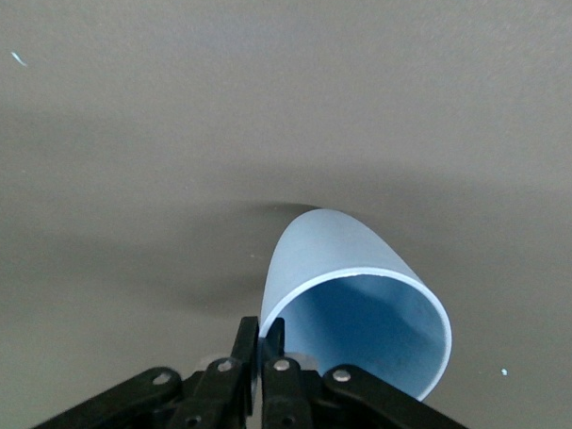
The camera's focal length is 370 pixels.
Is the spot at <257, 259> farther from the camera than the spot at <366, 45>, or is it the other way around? The spot at <257, 259>
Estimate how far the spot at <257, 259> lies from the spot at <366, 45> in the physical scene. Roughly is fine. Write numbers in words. Fifteen centimetres
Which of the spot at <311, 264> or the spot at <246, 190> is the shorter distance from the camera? The spot at <311, 264>
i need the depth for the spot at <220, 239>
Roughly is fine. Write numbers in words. Twenty-five centimetres
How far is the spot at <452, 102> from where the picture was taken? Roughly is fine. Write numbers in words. Twenty-two centimetres
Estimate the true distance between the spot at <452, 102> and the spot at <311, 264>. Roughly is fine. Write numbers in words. Fifteen centimetres
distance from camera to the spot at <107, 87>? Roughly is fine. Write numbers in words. Twenty-one centimetres
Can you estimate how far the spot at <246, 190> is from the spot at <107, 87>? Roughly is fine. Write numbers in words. Ten centimetres
